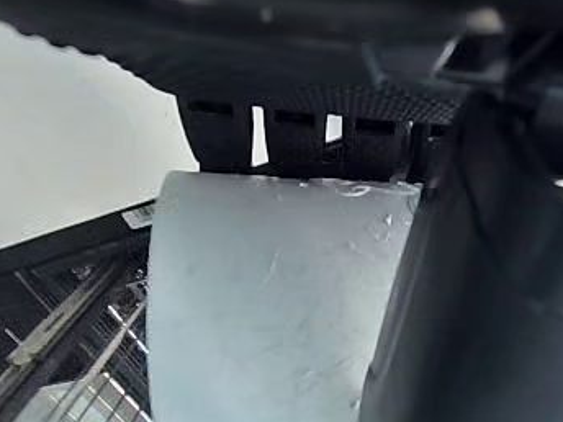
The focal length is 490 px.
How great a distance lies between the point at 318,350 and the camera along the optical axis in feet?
0.323

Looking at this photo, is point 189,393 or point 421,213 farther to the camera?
point 189,393

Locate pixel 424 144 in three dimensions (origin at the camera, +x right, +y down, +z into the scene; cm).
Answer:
(3.2, -1.5, 10.7)

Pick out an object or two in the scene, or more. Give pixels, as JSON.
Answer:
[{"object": "cup", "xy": [267, 321]}]

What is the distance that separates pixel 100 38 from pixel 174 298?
0.187 feet

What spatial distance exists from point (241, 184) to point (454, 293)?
0.228 feet

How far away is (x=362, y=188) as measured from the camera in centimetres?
11.0

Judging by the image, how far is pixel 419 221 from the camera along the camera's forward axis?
0.208 feet

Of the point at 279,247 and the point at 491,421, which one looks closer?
the point at 491,421

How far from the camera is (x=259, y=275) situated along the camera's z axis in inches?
4.08

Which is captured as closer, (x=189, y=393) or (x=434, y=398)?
(x=434, y=398)

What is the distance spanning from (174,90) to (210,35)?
41mm

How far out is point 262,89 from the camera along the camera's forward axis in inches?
3.40

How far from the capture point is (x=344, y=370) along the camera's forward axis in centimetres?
9.7

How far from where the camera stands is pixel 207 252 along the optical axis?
0.106 meters

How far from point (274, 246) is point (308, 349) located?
0.073 ft

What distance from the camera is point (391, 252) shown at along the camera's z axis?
0.334 ft

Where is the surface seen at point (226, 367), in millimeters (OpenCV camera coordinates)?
(-11, 31, 101)
